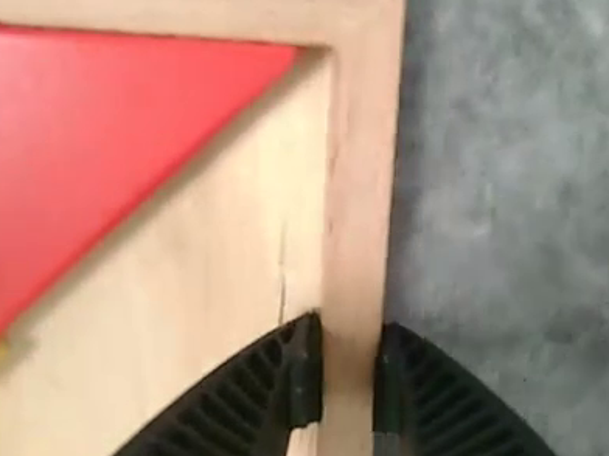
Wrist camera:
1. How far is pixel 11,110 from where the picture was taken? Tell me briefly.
About 10.6 centimetres from the camera.
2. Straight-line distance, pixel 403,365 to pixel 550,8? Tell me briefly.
Straight line: 6.2 centimetres.
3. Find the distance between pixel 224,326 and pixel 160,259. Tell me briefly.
I'd say 1.5 centimetres.
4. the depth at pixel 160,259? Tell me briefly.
Estimated at 11.8 centimetres.
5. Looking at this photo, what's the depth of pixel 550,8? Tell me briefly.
About 10.8 centimetres from the camera.
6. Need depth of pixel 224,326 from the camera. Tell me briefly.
Approximately 12.1 centimetres.
